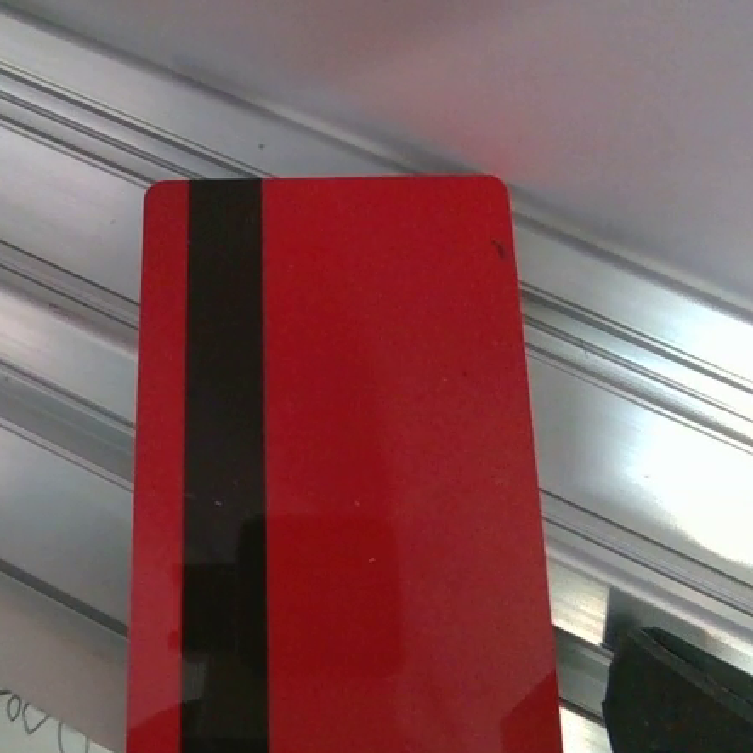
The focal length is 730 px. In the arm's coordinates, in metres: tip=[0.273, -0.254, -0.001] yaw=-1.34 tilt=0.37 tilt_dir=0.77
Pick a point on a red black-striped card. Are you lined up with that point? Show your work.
Red black-striped card: at (344, 670)
Going straight down, the gripper lands at: (284, 674)
Gap right in the picture ≈ 0.008 m
Gap up in the picture ≈ 0.003 m
Picture right, in the arm's axes = (cos(yaw), sin(yaw)) = (cos(-1.34), sin(-1.34)) = (0.229, -0.973)
Picture up, in the arm's axes = (-sin(yaw), cos(yaw)) = (0.973, 0.229)
Move = gap right × picture right + gap up × picture up = 0.008 × (0.229, -0.973) + 0.003 × (0.973, 0.229) = (0.005, -0.007) m
New position = tip + move = (0.273, -0.254) + (0.005, -0.007) = (0.278, -0.261) m
Length of the move = √(0.005² + (-0.007)²) = 0.009 m
Lined up (within 0.02 m)? 0.009 < 0.02, so yes
